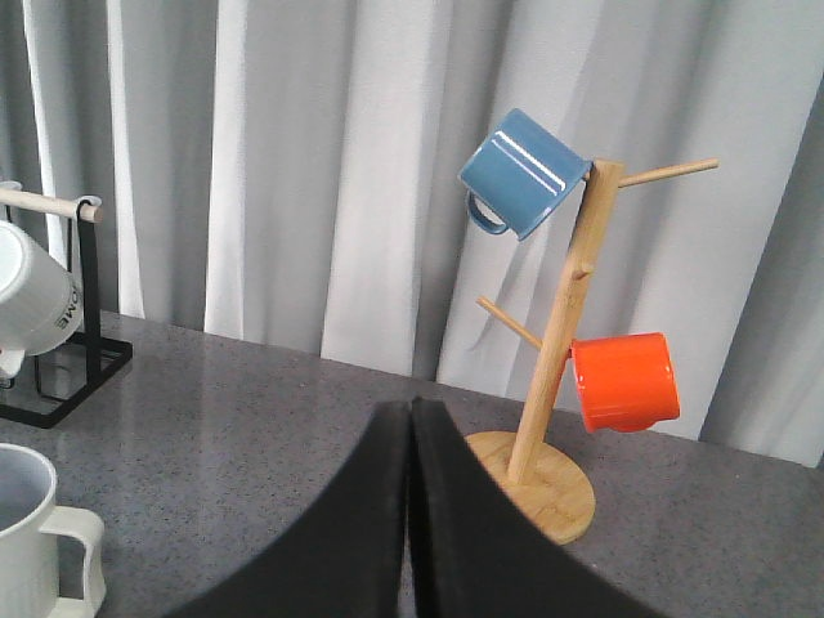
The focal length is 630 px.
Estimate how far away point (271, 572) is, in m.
0.063
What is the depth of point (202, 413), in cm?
58.6
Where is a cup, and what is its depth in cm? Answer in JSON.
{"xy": [522, 173], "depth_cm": 43.0}
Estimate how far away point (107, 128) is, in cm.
67.5
